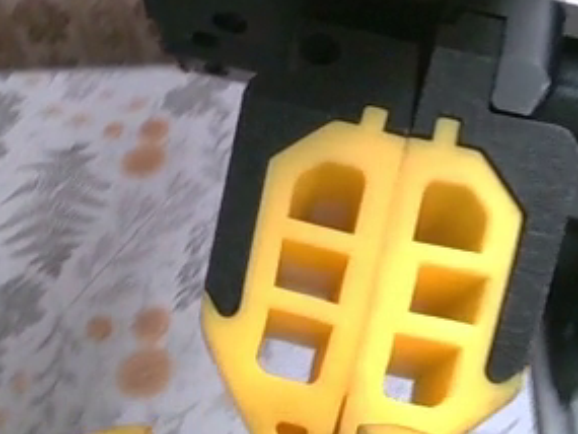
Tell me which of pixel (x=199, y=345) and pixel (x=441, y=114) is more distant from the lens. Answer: The more distant is pixel (x=199, y=345).
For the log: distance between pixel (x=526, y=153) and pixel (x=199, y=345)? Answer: Around 46.1 cm, point to point.
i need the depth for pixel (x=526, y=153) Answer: The depth is 12.3 cm.
